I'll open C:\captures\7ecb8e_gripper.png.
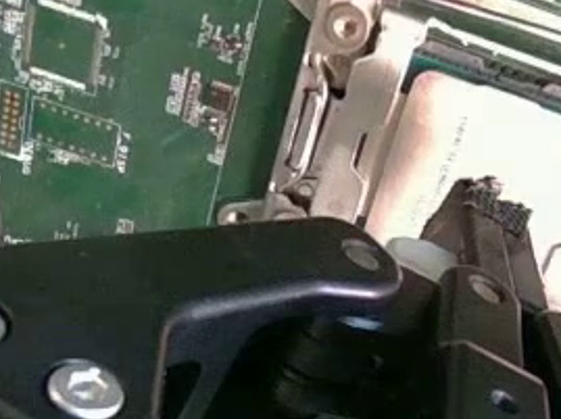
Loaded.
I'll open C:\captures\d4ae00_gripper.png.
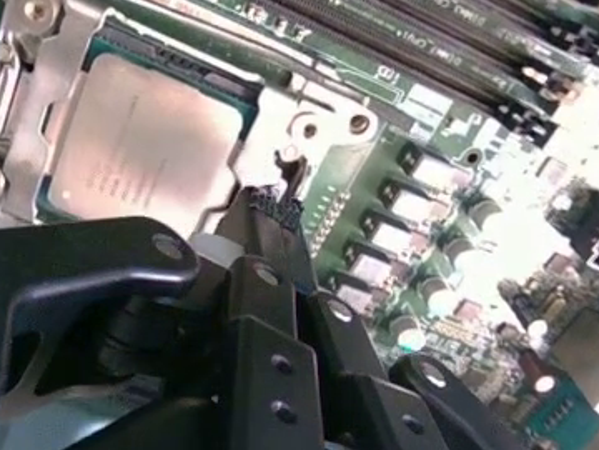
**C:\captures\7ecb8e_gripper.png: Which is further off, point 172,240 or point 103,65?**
point 103,65

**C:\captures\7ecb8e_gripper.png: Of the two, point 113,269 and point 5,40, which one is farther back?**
point 5,40

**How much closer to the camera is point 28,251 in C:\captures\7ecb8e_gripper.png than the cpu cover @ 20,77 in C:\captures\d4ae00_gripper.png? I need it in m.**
0.060 m

